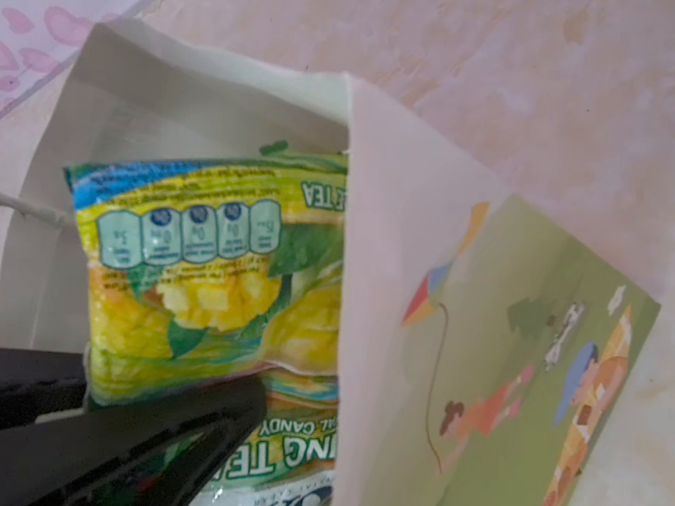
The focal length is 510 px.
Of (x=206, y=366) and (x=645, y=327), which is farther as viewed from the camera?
(x=645, y=327)

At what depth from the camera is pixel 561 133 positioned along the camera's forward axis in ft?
1.107

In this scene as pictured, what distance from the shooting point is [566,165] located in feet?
1.088

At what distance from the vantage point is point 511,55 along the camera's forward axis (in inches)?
14.39

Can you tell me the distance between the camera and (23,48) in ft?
2.187

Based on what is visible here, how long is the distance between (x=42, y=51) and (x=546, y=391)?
733 millimetres

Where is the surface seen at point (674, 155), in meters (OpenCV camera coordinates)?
(0.194, -0.050, 0.303)

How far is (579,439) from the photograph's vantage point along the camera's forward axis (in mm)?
243

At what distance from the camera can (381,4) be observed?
0.429 meters

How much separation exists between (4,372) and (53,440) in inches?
1.11

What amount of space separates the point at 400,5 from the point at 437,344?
370 mm

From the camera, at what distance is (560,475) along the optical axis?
237mm

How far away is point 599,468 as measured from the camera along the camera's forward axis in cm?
28.4

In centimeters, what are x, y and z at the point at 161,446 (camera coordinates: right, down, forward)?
(-4.3, 4.4, 11.8)

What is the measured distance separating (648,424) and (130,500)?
27.4 cm

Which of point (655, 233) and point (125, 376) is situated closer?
point (125, 376)

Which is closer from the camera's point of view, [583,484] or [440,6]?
[583,484]

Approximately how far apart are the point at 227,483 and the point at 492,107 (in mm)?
300

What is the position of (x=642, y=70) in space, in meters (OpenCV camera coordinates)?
(0.183, -0.101, 0.322)

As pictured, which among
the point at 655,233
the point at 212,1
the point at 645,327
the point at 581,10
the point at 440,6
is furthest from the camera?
the point at 212,1

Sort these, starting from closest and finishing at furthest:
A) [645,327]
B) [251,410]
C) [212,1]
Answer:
[251,410], [645,327], [212,1]

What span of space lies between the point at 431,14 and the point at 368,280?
0.366 metres

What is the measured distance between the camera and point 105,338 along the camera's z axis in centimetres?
11.2
